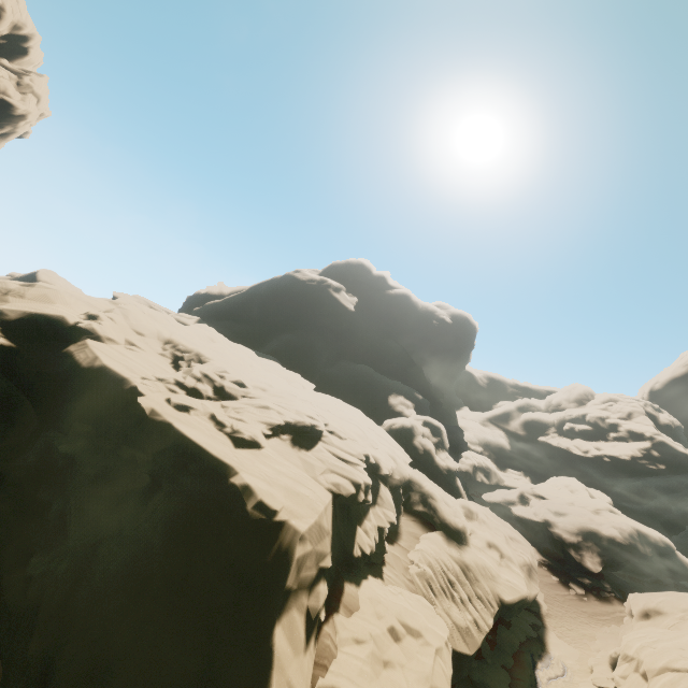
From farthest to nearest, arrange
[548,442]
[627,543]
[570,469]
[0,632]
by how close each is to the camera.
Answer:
1. [548,442]
2. [570,469]
3. [627,543]
4. [0,632]

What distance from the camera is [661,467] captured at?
47438 millimetres

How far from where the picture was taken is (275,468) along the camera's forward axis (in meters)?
14.7

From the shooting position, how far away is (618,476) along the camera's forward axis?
52.5 m

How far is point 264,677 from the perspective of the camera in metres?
9.55

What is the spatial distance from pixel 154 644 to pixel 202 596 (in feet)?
4.87

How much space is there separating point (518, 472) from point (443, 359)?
85.7ft

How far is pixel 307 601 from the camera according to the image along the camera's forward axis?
1202cm

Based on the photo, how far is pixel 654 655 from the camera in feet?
56.5

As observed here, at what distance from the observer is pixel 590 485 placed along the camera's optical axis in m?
58.0

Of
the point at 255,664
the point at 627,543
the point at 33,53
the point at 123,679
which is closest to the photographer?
the point at 123,679

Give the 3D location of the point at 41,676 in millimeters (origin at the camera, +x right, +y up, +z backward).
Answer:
(-7883, -8667, -8961)

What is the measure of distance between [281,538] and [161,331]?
15119 millimetres

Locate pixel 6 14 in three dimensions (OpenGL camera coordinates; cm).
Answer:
(-4106, 4014, -4191)

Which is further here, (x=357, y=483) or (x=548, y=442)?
(x=548, y=442)

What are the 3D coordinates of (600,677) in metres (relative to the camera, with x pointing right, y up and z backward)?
(14.85, -19.33, -19.92)

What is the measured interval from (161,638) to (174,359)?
45.1 ft

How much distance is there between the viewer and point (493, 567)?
2311 centimetres

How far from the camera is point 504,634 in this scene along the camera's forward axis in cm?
2111

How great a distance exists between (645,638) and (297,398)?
77.3 ft

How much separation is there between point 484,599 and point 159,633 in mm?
18743

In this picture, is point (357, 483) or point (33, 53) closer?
point (357, 483)

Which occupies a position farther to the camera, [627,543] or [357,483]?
[627,543]
